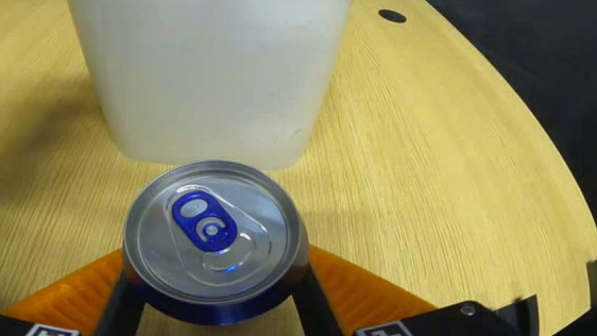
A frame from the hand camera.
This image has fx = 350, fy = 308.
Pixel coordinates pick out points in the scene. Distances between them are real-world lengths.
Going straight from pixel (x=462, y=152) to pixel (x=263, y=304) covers 279 millimeters.
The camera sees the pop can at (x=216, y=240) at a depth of 113 millimeters.
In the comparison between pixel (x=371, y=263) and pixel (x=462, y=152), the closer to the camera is pixel (x=371, y=263).
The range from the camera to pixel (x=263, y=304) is 114 millimeters.
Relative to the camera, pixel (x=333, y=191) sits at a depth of 271 millimeters.
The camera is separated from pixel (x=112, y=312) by 92 millimeters.
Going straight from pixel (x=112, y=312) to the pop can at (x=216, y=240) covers 46 millimeters.
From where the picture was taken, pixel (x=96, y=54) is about 167 millimeters away.
